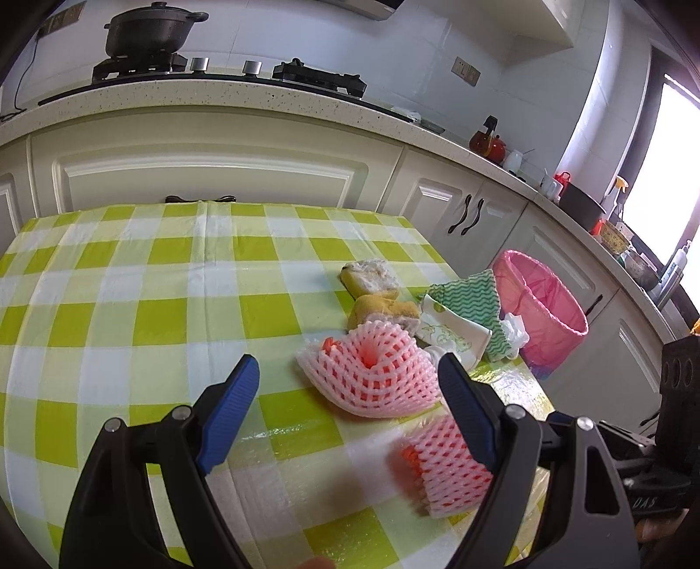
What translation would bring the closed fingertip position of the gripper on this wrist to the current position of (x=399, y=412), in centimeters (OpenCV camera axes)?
(3.9, 6.1, 6.0)

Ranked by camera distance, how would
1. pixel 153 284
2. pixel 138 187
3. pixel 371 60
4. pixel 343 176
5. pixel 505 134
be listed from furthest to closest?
1. pixel 505 134
2. pixel 371 60
3. pixel 343 176
4. pixel 138 187
5. pixel 153 284

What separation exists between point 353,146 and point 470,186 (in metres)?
0.36

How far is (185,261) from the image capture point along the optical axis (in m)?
0.28

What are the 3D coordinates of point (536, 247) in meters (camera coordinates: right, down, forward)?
(0.658, -0.145, 0.772)

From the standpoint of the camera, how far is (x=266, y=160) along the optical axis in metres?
0.41

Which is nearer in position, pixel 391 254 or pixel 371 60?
pixel 391 254

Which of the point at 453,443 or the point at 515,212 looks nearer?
the point at 453,443

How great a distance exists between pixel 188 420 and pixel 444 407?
0.25 m

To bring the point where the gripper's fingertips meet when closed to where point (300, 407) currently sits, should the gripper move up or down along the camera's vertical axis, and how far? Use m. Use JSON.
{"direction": "down", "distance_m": 0.064}

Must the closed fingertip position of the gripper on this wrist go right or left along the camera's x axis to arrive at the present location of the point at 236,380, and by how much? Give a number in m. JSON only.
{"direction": "left", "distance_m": 0.042}

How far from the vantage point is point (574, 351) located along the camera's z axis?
0.64m

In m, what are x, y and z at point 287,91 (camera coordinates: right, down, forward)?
(-0.090, -0.289, 0.312)

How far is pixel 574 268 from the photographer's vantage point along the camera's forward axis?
64.9 cm

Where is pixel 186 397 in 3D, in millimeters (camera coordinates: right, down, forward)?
(-130, 87, 175)

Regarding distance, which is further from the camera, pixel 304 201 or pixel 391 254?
pixel 304 201

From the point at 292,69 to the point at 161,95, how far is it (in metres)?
0.34

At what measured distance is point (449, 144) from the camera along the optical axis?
48.1 centimetres

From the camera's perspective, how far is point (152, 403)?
158 millimetres

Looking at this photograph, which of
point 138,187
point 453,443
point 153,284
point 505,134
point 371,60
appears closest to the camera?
point 453,443

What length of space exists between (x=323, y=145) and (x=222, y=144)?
0.17 metres

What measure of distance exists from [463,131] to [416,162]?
0.92 m

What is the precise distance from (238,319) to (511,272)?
41.3 cm

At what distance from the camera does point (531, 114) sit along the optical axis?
2.740 ft

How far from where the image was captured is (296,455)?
0.573 ft

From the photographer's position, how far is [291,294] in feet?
0.98

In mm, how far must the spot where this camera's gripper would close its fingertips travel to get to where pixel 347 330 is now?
158
